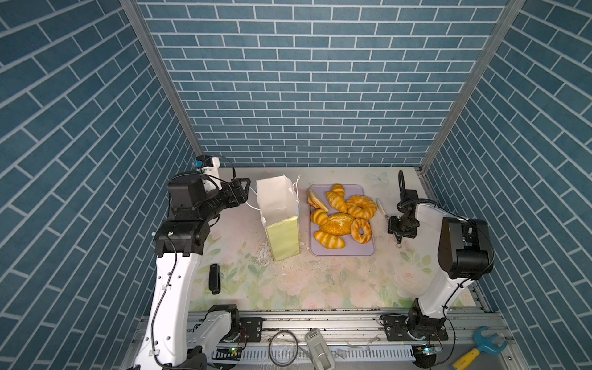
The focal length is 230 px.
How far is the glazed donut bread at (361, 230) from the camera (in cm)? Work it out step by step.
True span: about 10.6 cm
Opposite edges: (355, 219), (367, 242)
Span in pixels = sqrt((367 - 355)^2 + (242 - 219)^2) = 26 px
Depth = focal length * true span / span in pixels = 230 * 10.6 / 26 = 93.8 cm
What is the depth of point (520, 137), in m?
0.711
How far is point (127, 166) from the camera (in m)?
0.722
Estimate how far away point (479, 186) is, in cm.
87.2
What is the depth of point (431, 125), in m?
1.084
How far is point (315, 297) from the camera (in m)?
0.823
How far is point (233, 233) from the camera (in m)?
0.990
